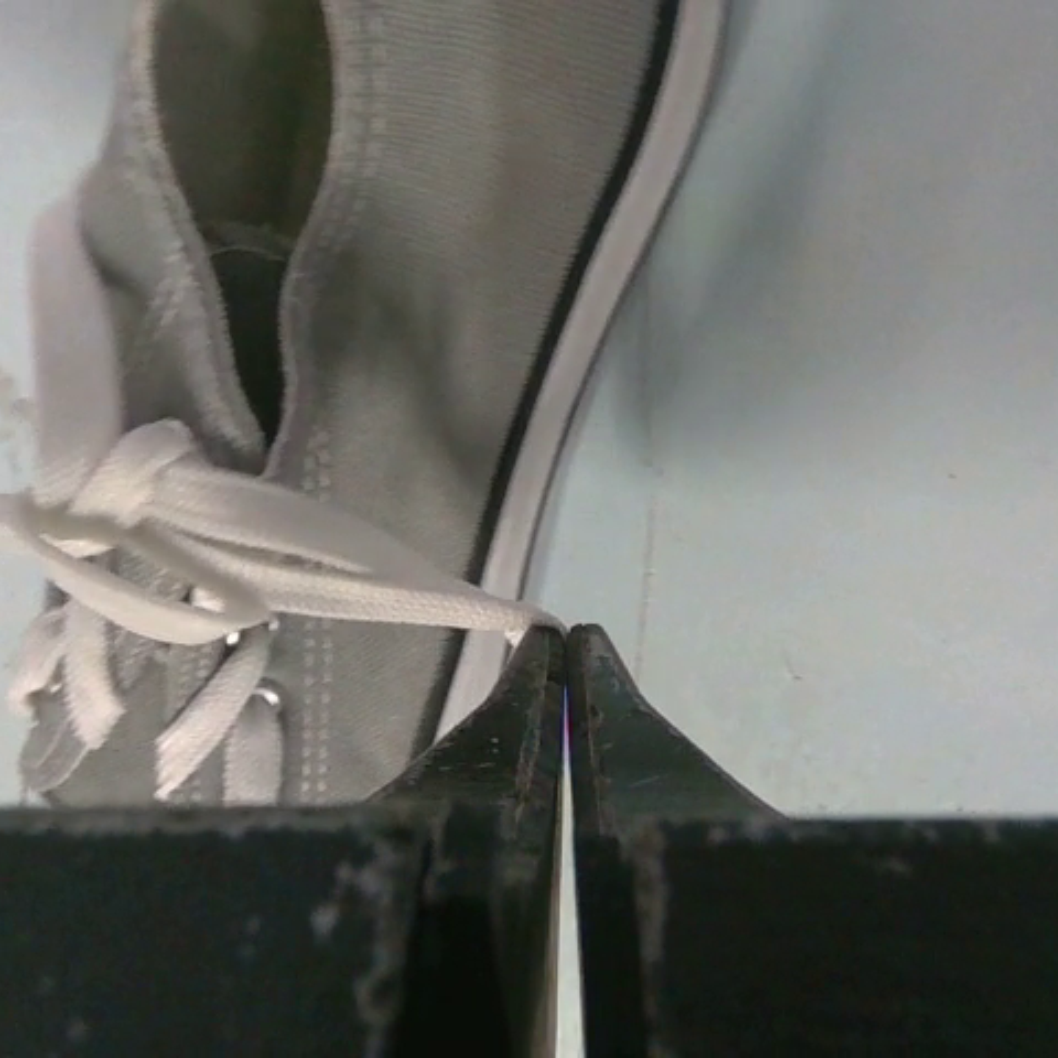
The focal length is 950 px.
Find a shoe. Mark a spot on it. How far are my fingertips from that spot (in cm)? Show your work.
Where the fingertips would meet: at (563, 644), depth ≈ 14.9 cm
Shoe: at (342, 241), depth ≈ 12.7 cm
Ahead = object depth − fingertip depth = 12.7 − 14.9 = -2.2 cm
Right of the fingertips ≈ -2.9 cm
Down from the fingertips ≈ -5.7 cm
Straight-line distance = √(ahead² + right² + down²) = √((-2.2)² + (-2.9)² + (-5.7)²) = 6.8 cm
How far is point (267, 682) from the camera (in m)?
0.168
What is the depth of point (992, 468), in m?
0.143
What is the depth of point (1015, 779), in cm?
15.5
